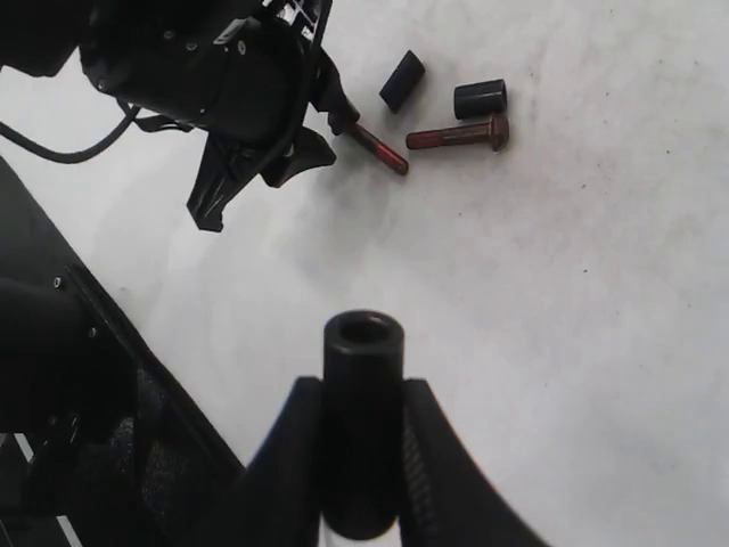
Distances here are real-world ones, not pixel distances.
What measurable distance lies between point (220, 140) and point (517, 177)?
16.7 centimetres

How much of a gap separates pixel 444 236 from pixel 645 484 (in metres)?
0.161

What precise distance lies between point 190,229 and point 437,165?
207 mm

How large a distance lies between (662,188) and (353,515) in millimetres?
245

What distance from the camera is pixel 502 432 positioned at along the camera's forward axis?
0.301 m

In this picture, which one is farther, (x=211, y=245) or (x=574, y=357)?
(x=211, y=245)

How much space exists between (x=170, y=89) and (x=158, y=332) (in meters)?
0.250

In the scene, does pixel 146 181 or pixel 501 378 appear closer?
pixel 501 378

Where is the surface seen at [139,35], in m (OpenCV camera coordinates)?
(-0.094, -0.087, 0.230)

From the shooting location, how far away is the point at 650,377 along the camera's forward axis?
266mm

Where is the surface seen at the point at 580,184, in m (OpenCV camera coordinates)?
(0.113, -0.036, 0.305)

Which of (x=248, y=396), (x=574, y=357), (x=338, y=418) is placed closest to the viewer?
(x=338, y=418)

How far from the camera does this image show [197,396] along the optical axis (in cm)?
41.8

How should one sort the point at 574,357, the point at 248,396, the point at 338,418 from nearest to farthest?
the point at 338,418 < the point at 574,357 < the point at 248,396

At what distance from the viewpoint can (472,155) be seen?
337 mm

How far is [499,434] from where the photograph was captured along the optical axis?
0.302 m

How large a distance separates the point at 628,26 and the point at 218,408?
35.8cm

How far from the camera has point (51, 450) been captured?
1.399ft

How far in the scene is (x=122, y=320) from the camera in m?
0.451

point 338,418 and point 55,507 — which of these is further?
point 55,507

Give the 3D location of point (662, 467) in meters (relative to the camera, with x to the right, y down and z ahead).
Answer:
(0.135, 0.100, 0.261)

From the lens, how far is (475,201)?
33.0 centimetres

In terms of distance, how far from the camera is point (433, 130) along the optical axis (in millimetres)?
348
